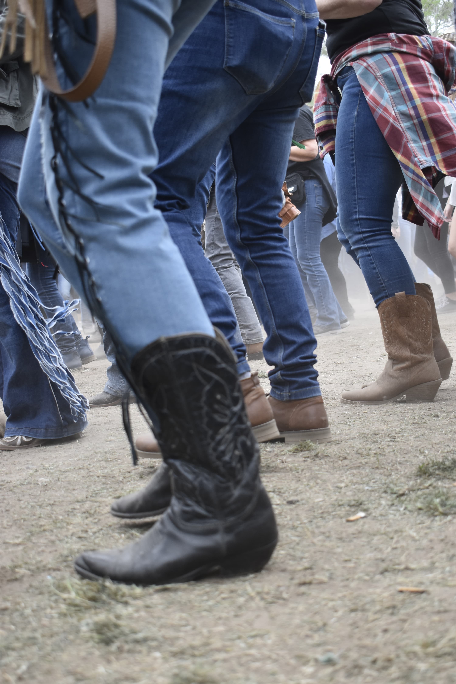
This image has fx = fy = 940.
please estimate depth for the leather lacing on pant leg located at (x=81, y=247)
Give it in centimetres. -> 128
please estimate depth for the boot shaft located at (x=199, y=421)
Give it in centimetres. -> 127
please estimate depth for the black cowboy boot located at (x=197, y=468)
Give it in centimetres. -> 128
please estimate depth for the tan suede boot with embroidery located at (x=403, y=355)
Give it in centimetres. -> 238
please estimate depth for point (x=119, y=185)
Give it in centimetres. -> 127
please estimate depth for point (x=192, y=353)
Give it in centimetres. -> 126
